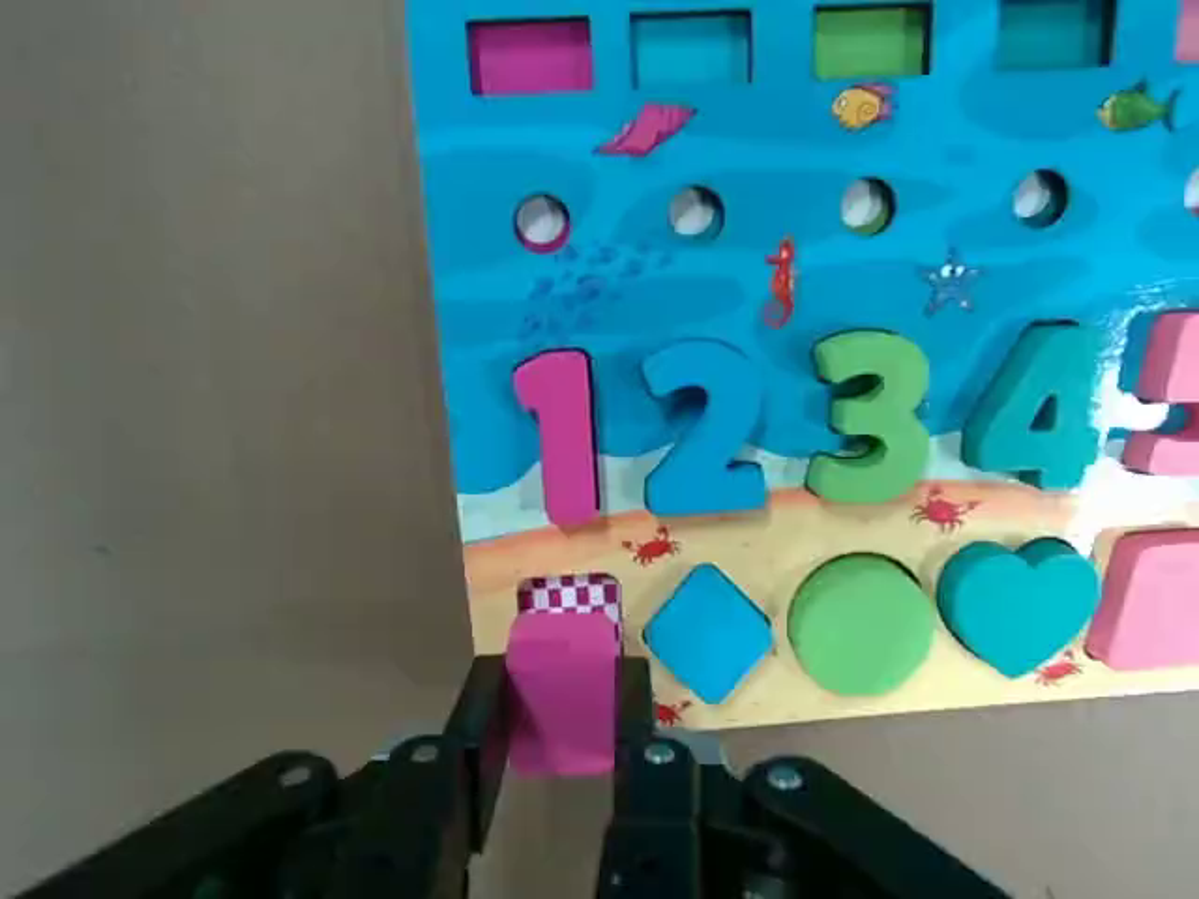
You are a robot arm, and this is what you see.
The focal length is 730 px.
If a cursor that belongs on the pink block seen at 564,656 sat on the teal heart instead, which way would it be off, left or right?
Answer:
right
Would pulling the pink block seen at 564,656 toward the teal heart mean dragging it to the right in the image?
Answer:
yes
Left or right: which direction should I push the green circle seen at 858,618 to close its gap with the photo's centre line?
Answer:
left
